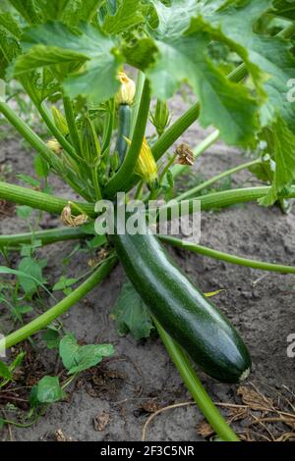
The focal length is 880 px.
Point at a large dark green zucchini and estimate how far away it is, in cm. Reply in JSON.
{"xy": [183, 308], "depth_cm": 114.8}
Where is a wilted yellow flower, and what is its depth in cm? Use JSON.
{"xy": [147, 166], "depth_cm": 119.7}
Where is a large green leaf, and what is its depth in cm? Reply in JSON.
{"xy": [206, 85], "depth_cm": 93.7}
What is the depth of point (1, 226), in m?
1.458
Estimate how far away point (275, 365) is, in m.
1.178
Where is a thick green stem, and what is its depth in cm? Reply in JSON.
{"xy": [197, 387], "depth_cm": 112.9}
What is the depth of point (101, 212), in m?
1.291
